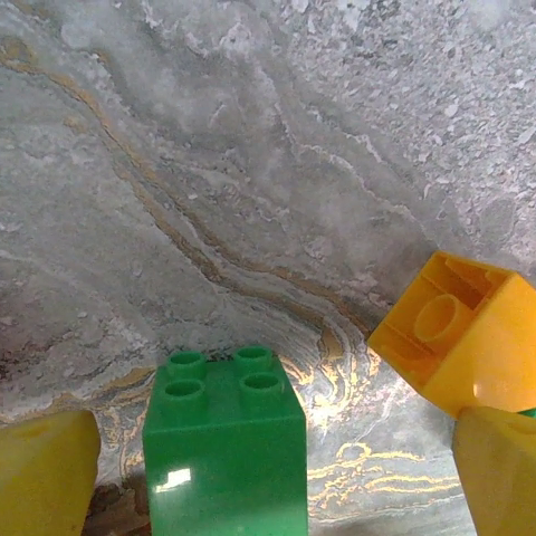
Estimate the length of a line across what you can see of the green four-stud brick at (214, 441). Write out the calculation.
Real size ~ 3.1 cm
Edge pixels: (143, 443), (305, 440)
Apparent size = sqrt((305 - 143)**2 + (443 - 440)**2) = 162 px
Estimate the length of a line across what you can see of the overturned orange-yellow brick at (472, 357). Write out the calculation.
Real size ~ 3.1 cm
Edge pixels: (434, 403), (533, 288)
Apparent size = sqrt((533 - 434)**2 + (403 - 288)**2) = 152 px
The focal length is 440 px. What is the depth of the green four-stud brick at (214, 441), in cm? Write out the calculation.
Depth = focal length * real size / apparent size = 440 * 3.1 / 162 = 8.4 cm
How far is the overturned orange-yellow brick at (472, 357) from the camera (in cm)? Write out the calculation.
Depth = focal length * real size / apparent size = 440 * 3.1 / 152 = 9.0 cm
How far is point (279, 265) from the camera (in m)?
0.112
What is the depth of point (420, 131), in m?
0.111
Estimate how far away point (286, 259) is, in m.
0.112
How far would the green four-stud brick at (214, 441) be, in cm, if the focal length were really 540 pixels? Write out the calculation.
Depth = focal length * real size / apparent size = 540 * 3.1 / 162 = 10.3 cm
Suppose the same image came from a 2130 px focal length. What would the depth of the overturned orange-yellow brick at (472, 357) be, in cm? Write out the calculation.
Depth = focal length * real size / apparent size = 2130 * 3.1 / 152 = 43.4 cm
